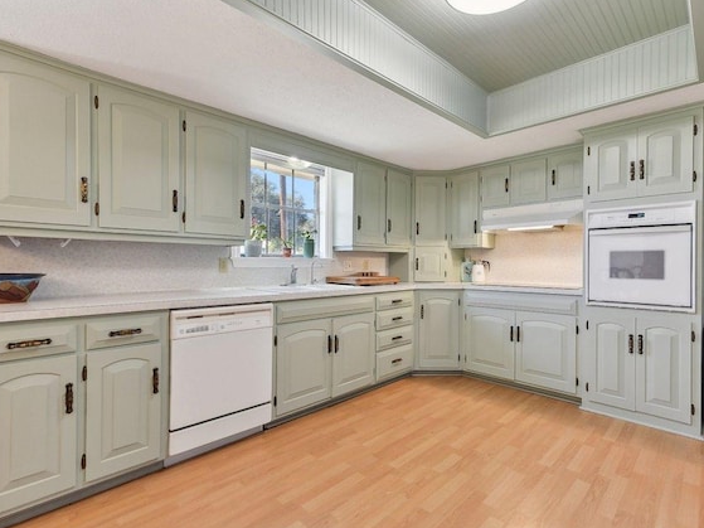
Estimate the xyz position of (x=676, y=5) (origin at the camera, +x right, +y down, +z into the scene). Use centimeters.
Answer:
(173, -137, 194)

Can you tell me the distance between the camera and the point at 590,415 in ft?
9.39

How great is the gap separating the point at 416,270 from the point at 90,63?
3.23 metres

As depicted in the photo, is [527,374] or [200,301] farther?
[527,374]

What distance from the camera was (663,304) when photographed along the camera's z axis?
260cm

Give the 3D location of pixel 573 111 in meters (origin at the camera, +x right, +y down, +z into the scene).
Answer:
(1.57, -1.08, 2.61)

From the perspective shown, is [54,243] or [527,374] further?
[527,374]

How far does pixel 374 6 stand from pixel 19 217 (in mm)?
2164

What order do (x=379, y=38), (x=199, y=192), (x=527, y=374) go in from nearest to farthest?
(x=379, y=38), (x=199, y=192), (x=527, y=374)

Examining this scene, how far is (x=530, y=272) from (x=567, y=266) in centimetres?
35

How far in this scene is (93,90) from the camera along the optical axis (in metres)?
2.13

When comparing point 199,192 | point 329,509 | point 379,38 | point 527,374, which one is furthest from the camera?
point 527,374

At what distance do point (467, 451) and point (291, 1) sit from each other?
8.65 feet

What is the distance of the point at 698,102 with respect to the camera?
2.40 m

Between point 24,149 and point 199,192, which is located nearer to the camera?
point 24,149

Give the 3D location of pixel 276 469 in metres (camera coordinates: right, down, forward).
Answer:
(-0.42, 1.16, 2.14)

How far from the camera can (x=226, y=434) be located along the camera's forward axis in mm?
2359

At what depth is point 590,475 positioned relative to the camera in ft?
6.66

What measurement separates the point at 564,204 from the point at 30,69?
3801 millimetres

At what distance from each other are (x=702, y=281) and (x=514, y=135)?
1683 millimetres

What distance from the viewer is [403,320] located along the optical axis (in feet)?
12.0

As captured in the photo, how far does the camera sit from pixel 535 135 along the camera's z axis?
3.05 meters

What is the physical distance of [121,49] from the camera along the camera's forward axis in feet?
6.27
